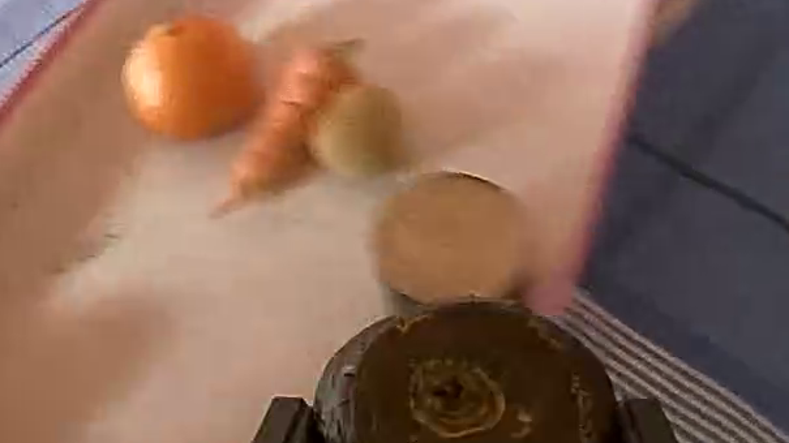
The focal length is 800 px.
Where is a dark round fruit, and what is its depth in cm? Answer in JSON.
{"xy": [468, 425], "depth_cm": 10.8}
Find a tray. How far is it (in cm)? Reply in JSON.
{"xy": [106, 343], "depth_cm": 20.1}
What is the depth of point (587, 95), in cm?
23.4
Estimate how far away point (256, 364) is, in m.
0.193
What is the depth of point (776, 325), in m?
0.190
